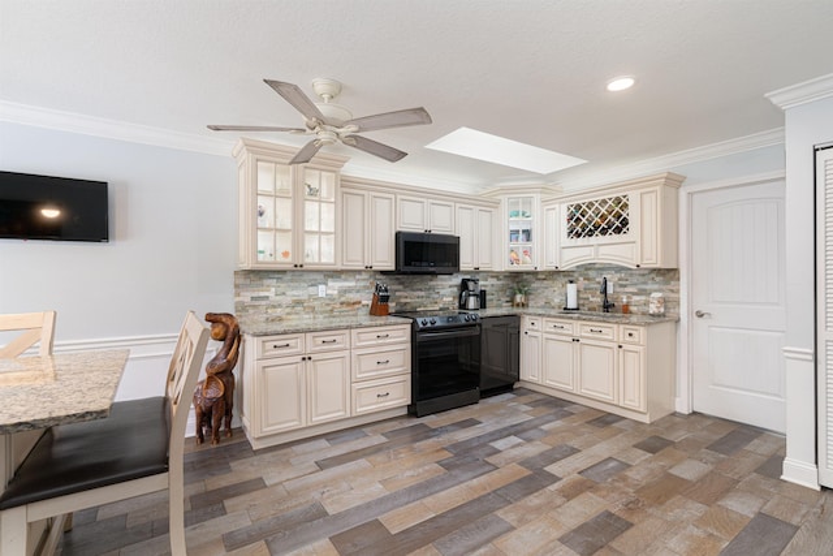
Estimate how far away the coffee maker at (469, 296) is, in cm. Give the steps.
Opposite edges: (469, 278), (469, 310)
Physical size ≈ 38.4 cm
Size in pixels = 310 − 278 = 32 px
Focal length ≈ 390 px
Distance = focal length × physical size ÷ size in pixels = 390 × 38.4 ÷ 32 = 468.0 cm
